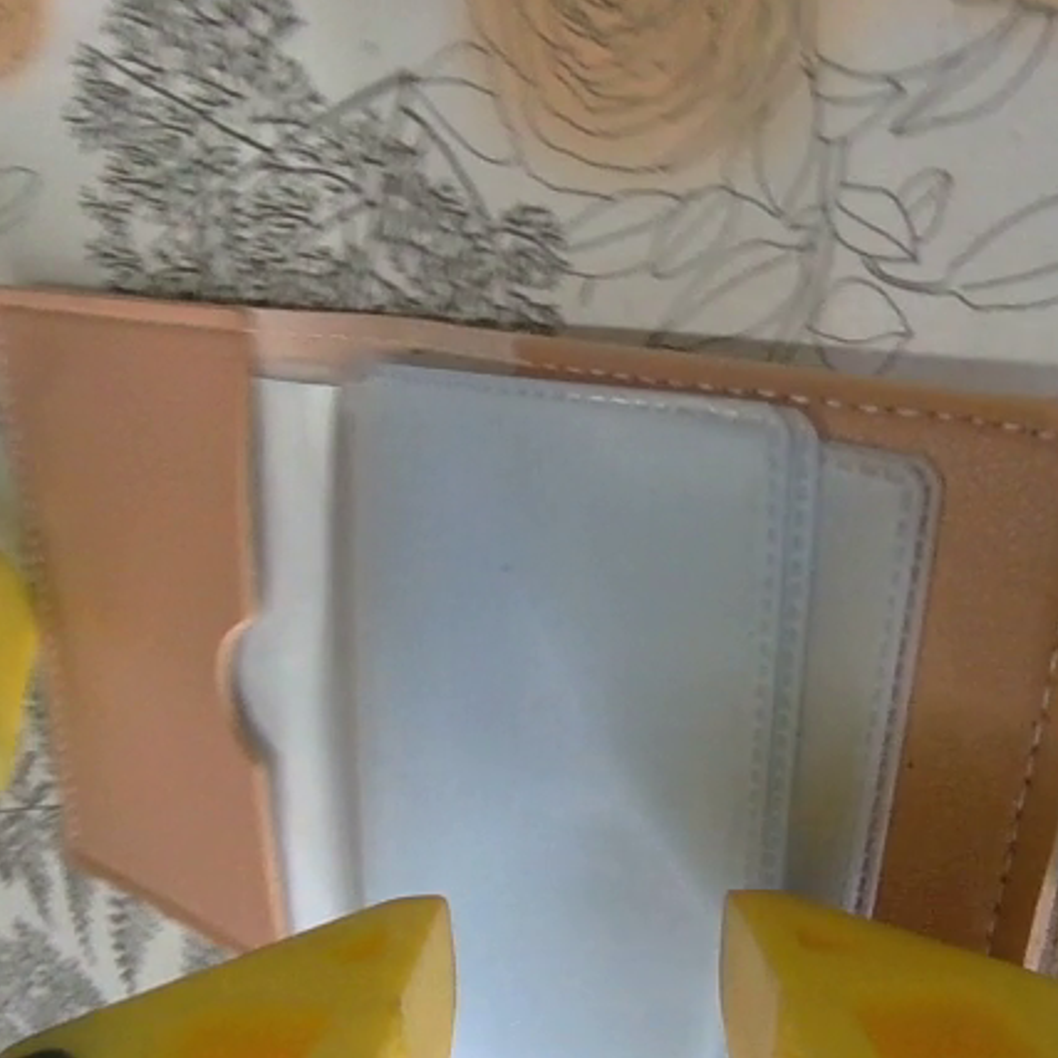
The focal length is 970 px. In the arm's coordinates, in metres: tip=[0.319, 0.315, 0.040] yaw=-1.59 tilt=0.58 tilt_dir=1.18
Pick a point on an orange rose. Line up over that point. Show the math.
Orange rose: at (633, 75)
Going straight down, the gripper lands at: (670, 856)
Error right in the picture ≈ -0.007 m
Error up in the picture ≈ 0.082 m
Picture right, in the arm's axes = (cos(yaw), sin(yaw)) = (cos(-1.59), sin(-1.59)) = (-0.019, -1.000)
Picture up, in the arm's axes = (-sin(yaw), cos(yaw)) = (1.000, -0.019)
Move = error right × picture right + error up × picture up = -0.007 × (-0.019, -1.000) + 0.082 × (1.000, -0.019) = (0.082, 0.005) m
Goal = tip + move = (0.319, 0.315) + (0.082, 0.005) = (0.401, 0.320) m
Distance to move = √(0.082² + 0.005²) = 0.082 m
Lined up before moving (within 0.02 m)? 0.082 ≥ 0.02, so no
